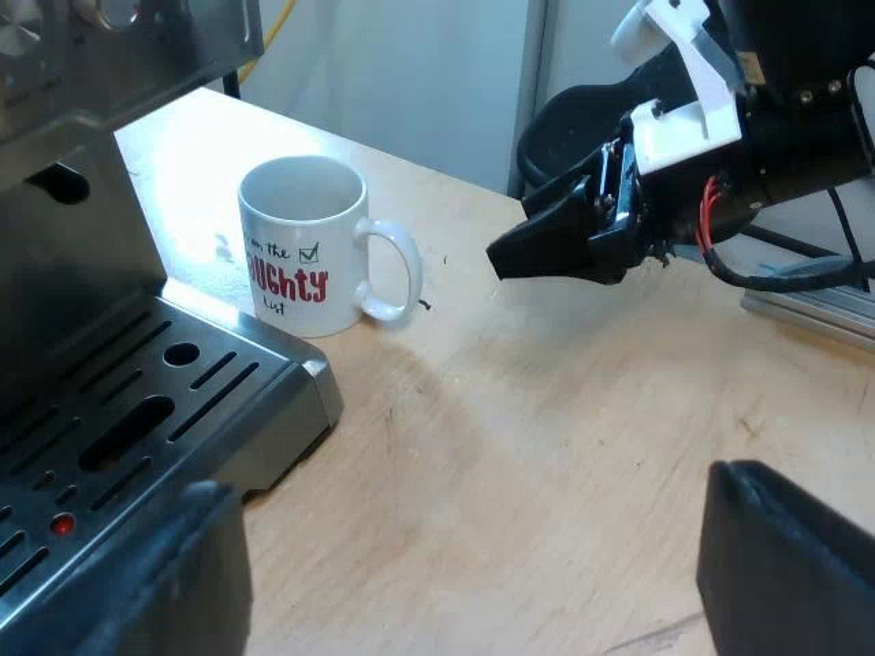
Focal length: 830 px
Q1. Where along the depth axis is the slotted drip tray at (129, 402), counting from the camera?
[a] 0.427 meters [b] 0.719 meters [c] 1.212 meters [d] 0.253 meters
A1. a

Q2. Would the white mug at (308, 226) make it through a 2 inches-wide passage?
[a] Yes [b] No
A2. b

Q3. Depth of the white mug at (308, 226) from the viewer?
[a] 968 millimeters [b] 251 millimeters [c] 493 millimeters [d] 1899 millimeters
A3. c

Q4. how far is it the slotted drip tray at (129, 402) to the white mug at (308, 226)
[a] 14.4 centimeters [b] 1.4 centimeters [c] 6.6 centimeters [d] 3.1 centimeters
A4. a

